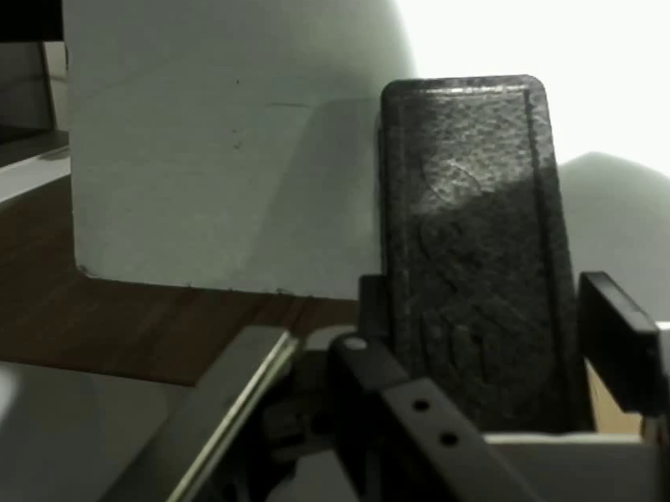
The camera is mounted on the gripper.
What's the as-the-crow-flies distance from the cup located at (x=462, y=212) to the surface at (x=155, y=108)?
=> I can't spot any cup.
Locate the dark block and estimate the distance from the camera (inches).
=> (x=477, y=200), 6.3 in
